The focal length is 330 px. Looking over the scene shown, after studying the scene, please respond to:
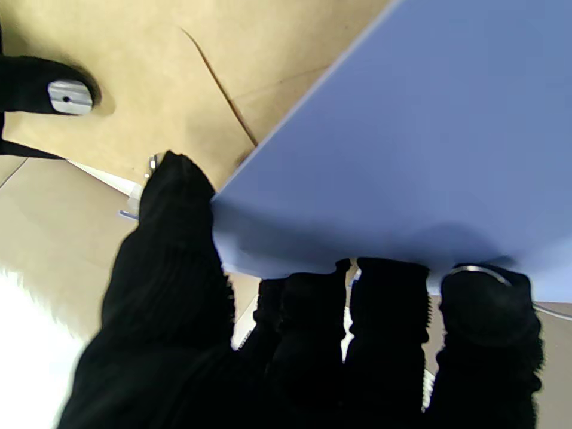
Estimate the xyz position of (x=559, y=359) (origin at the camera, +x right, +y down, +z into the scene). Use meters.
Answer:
(0.244, 0.129, 0.272)

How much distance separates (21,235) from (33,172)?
0.13m

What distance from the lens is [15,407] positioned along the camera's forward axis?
15.31 inches

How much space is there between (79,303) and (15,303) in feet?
0.27

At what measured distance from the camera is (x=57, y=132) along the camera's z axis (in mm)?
172

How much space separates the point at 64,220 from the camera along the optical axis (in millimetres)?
537

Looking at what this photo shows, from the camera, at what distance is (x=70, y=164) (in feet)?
1.97

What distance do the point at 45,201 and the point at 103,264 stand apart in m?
0.17

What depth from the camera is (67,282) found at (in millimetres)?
478

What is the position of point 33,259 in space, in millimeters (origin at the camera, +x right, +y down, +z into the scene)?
(-371, 67, 496)

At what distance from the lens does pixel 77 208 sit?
0.55m

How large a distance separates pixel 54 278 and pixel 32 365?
4.68 inches

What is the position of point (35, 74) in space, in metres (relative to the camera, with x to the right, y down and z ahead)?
(-0.096, -0.053, 0.130)

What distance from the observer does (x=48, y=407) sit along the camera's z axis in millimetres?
392

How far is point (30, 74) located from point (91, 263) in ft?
1.41

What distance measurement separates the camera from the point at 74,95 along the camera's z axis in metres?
0.14

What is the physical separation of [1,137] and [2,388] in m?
0.39

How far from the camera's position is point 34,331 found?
438 millimetres
